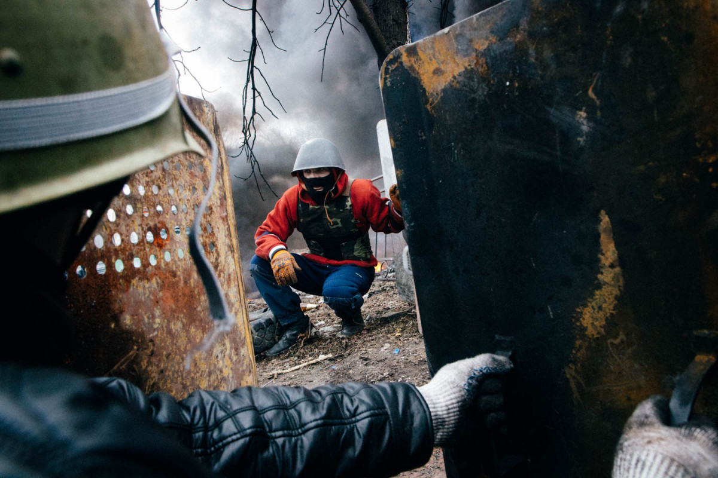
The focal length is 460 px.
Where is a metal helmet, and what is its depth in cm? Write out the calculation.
Location: (317, 155)
Endpoints: (294, 161), (340, 155)
Span in pixels = √((340 - 294)² + (161 - 155)²) = 46 px
Real span ≈ 23.7 cm
Distance = focal length · real span / span in pixels = 460 · 23.7 / 46 = 237.0 cm
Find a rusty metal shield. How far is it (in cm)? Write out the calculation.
Location: (161, 280)
Endpoints: (146, 392), (187, 97)
Span in pixels = √((187 - 146)² + (392 - 97)²) = 298 px
Real span ≈ 72.1 cm
Distance = focal length · real span / span in pixels = 460 · 72.1 / 298 = 111.3 cm
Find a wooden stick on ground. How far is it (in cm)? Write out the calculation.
Location: (299, 365)
Endpoints: (266, 376), (333, 355)
Span in pixels = √((333 - 266)² + (376 - 355)²) = 70 px
Real span ≈ 33.5 cm
Distance = focal length · real span / span in pixels = 460 · 33.5 / 70 = 220.1 cm
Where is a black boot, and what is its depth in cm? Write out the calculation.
Location: (291, 336)
Endpoints: (268, 355), (309, 319)
Span in pixels = √((309 - 268)² + (355 - 319)²) = 55 px
Real span ≈ 29.2 cm
Distance = focal length · real span / span in pixels = 460 · 29.2 / 55 = 244.2 cm
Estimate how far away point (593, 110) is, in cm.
87.6
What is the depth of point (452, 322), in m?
1.05
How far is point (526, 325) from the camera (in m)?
0.97
